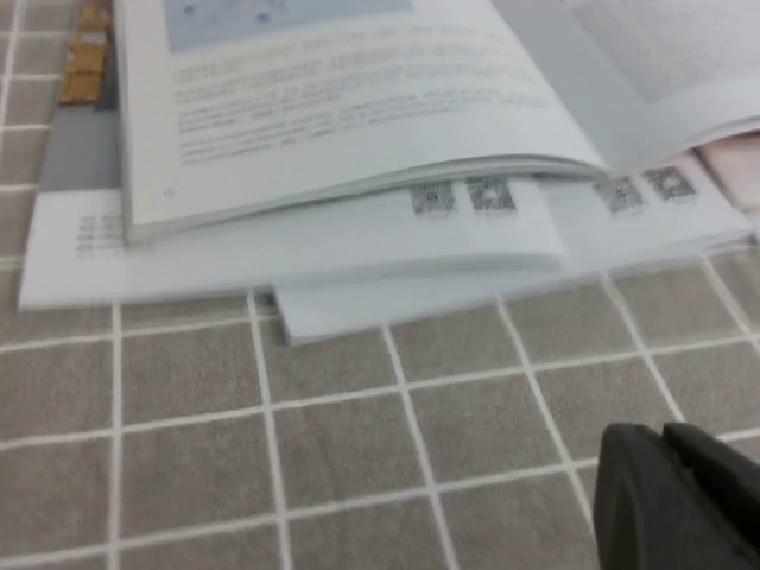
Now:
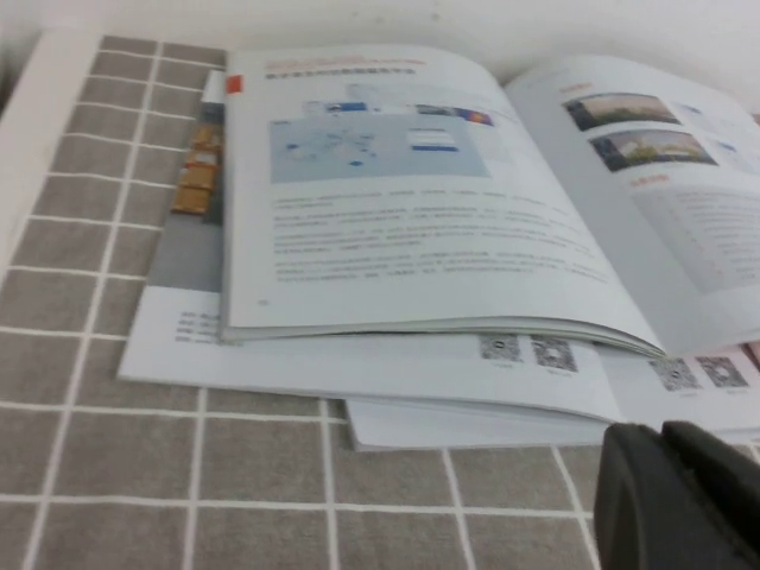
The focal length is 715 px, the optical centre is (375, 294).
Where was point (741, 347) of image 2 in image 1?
[690, 152]
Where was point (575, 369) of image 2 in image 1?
[514, 208]
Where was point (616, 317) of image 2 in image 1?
[555, 148]
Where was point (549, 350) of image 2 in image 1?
[486, 192]
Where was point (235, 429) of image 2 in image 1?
[161, 343]
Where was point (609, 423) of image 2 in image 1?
[559, 262]
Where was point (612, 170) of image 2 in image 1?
out of view
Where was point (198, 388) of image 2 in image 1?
[111, 307]
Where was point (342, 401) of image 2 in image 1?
[272, 295]
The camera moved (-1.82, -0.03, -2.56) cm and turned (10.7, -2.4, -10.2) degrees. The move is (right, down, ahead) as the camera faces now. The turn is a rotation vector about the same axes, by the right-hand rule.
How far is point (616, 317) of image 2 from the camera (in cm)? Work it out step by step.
Same point in image 1: (555, 148)
Lens distortion: small
Corrected for the turn = (555, 148) rotated by (-10.7, 2.4, 10.2) degrees = (595, 318)
Shift in x = 595 − 616 = -21 px
Pixels from centre = 595 − 375 = 220 px
Depth = (focal length × move right − pixels from centre × move ahead) ÷ shift = (715 × (-1.82) − 220 × (-2.56)) ÷ (-21) = (-1301.3 − (-563.2)) ÷ (-21) = -738.1 ÷ (-21) = 35.1 cm
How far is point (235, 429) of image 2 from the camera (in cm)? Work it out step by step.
Same point in image 1: (161, 343)
Lens distortion: small
Corrected for the turn = (161, 343) rotated by (-10.7, 2.4, 10.2) degrees = (171, 441)
Shift in x = 171 − 235 = -64 px
Pixels from centre = 171 − 375 = -204 px
Depth = (focal length × move right − pixels from centre × move ahead) ÷ shift = (715 × (-1.82) − (-204) × (-2.56)) ÷ (-64) = (-1301.3 − 522.24) ÷ (-64) = -1823.54 ÷ (-64) = 28.5 cm
